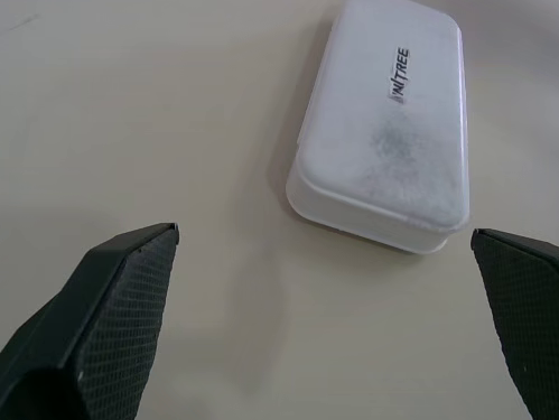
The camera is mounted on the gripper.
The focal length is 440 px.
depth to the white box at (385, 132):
19.7 centimeters
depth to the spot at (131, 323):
7.4 centimeters
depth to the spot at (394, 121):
20.2 centimeters
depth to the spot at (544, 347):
7.2 centimeters
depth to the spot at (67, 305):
6.5 centimeters
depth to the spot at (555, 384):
6.9 centimeters
